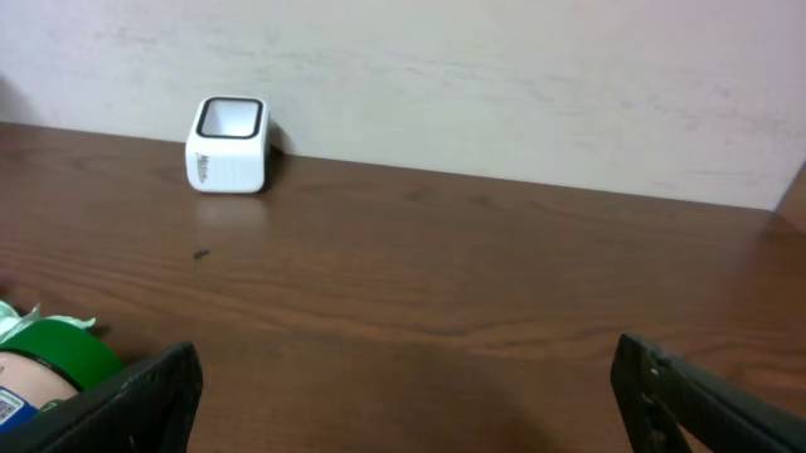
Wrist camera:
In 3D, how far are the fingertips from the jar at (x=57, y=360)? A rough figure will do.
0.21 m
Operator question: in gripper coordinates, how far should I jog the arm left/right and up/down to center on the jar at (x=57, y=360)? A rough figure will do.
left 0.17 m and down 0.08 m
